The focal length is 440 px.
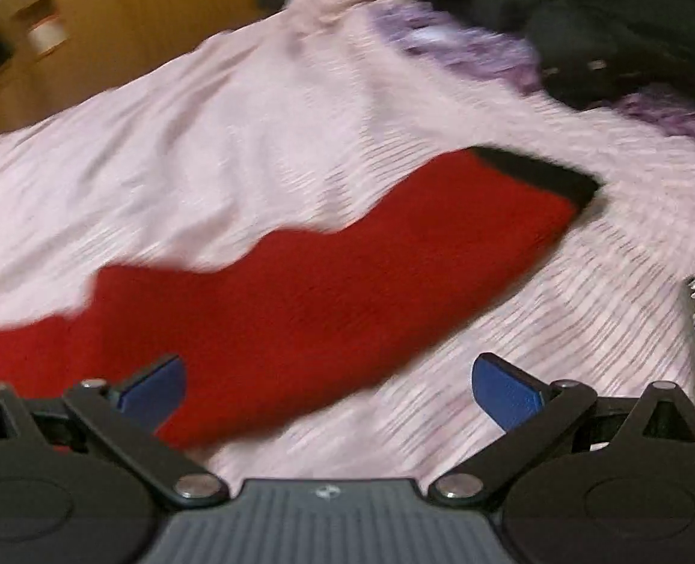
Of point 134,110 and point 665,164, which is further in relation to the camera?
point 134,110

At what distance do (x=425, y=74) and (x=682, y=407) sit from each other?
1.335 ft

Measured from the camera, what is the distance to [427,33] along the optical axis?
50.7 centimetres

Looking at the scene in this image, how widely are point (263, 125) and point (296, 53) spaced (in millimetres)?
284

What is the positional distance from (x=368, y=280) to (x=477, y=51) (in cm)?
36.9

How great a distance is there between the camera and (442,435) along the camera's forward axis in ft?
0.550

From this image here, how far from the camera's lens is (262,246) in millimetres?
273

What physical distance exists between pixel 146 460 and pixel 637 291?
0.222 metres

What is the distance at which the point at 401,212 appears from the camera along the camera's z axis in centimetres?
27.4

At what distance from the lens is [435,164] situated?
11.57 inches

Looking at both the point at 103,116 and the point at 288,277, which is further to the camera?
the point at 103,116

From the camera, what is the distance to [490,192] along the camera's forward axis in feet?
0.884

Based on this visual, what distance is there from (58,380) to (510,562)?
0.281 meters

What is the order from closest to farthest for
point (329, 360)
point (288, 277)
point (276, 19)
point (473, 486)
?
point (473, 486) < point (329, 360) < point (288, 277) < point (276, 19)

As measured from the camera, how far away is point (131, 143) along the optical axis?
1.775ft

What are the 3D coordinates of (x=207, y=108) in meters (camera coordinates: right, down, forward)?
(-0.199, -0.246, 0.584)

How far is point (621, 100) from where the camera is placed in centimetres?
32.7

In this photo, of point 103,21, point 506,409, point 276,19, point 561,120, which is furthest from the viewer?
point 103,21

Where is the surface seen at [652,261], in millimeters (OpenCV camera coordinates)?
(165, -8, 202)

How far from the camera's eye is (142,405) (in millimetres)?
100

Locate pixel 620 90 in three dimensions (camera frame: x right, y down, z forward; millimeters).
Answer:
(249, -167, 323)

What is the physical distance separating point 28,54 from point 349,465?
11.482 feet

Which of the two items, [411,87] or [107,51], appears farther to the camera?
[107,51]
